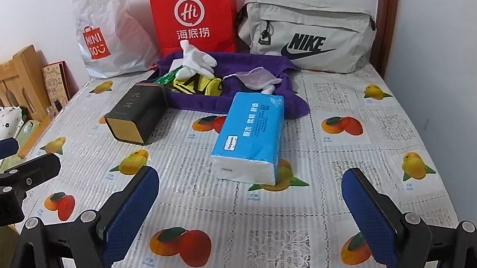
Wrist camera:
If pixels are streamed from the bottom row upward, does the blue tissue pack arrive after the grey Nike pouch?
no

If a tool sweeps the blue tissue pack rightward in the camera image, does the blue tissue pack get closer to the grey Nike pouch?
yes

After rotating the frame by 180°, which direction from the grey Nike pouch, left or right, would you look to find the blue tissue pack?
right

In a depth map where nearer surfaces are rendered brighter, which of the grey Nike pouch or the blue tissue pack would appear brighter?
the blue tissue pack

